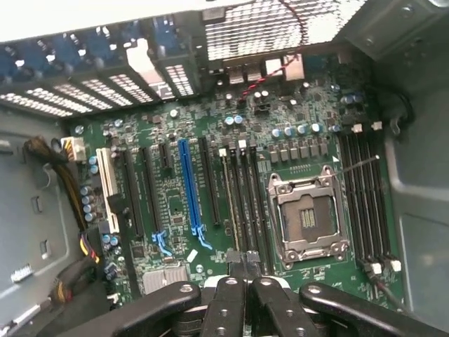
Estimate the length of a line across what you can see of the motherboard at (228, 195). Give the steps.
Actual size ≈ 31.7 cm
Opposite edges: (86, 214), (387, 175)
Apparent size = sqrt((387 - 86)^2 + (214 - 175)^2) = 304 px
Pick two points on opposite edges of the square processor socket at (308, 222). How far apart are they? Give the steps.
Actual size ≈ 8.3 cm
Opposite edges: (302, 179), (314, 257)
Apparent size = sqrt((314 - 302)^2 + (257 - 179)^2) = 79 px
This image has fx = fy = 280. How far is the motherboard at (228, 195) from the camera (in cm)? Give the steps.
Depth = focal length * actual size / apparent size = 280 * 31.7 / 304 = 29.2 cm
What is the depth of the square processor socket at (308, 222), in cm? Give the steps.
Depth = focal length * actual size / apparent size = 280 * 8.3 / 79 = 29.4 cm
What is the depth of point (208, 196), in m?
0.29
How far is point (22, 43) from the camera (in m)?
0.16
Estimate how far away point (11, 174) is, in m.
0.21
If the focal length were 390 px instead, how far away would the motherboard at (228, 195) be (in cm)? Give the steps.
Depth = focal length * actual size / apparent size = 390 * 31.7 / 304 = 40.7 cm
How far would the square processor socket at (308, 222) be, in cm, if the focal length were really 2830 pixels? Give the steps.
Depth = focal length * actual size / apparent size = 2830 * 8.3 / 79 = 297.3 cm
